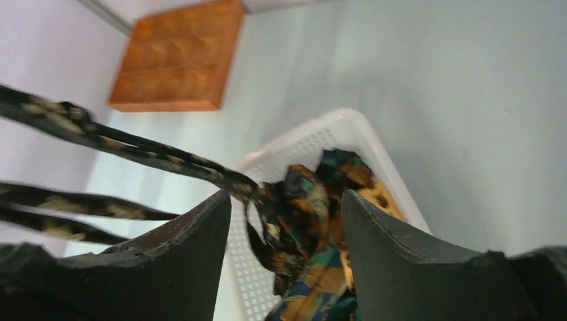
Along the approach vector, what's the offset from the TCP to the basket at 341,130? About 21.5 cm
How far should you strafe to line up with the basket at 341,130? Right by 8.0 cm
